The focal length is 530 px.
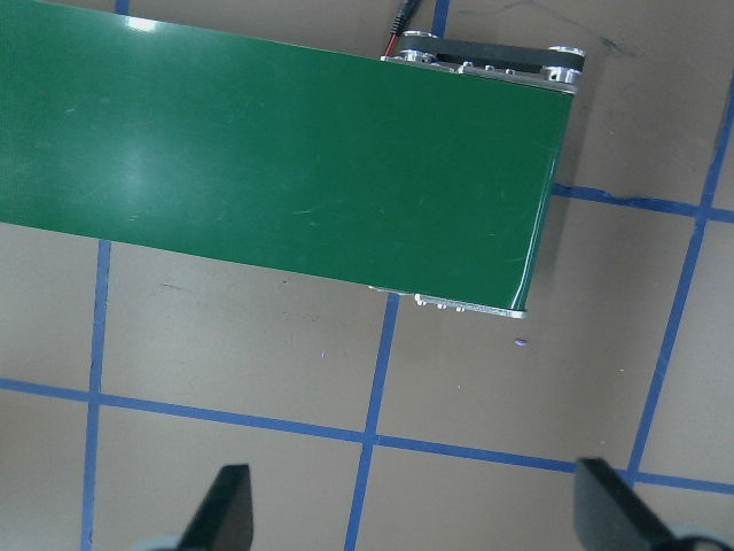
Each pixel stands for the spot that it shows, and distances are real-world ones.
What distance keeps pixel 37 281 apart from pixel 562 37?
1.552 feet

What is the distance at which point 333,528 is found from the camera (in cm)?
49.0

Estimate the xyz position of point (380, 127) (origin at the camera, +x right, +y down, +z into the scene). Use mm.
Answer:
(6, -98, 355)

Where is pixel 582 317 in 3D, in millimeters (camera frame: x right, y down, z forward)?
(179, 36, 451)

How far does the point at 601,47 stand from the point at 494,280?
0.678 ft

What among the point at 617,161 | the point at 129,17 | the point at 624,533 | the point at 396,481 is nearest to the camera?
the point at 624,533

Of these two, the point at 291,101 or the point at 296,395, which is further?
the point at 296,395

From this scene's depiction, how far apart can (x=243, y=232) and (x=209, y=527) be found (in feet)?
0.89

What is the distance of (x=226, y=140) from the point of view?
35.7 cm

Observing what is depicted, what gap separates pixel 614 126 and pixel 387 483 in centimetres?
36.0

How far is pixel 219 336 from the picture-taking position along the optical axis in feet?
1.50

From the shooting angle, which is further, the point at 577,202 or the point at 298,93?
the point at 577,202

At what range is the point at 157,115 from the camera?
13.98 inches

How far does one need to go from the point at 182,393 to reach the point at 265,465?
0.10 m

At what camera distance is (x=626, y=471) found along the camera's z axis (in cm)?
47.7

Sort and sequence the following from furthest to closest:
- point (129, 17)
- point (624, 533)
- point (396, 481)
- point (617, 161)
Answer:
point (396, 481), point (617, 161), point (129, 17), point (624, 533)

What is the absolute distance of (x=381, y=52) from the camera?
0.41 metres

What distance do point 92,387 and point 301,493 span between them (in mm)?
208

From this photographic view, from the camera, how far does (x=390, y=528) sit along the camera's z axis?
0.49 metres

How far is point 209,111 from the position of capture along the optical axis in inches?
13.95

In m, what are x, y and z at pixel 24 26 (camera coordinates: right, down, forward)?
(-0.228, -0.163, 0.346)

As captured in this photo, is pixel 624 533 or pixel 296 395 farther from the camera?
pixel 296 395

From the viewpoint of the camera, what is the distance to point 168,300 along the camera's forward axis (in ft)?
1.48
